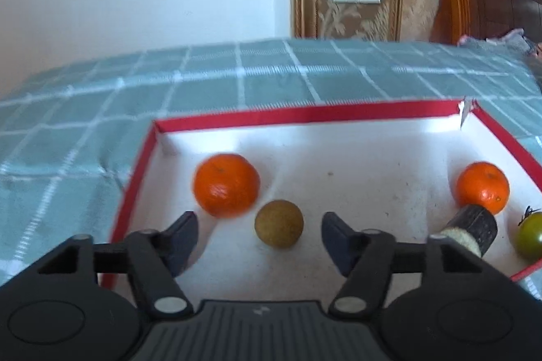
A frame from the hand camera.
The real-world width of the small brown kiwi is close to 28mm.
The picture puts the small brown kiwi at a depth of 169mm.
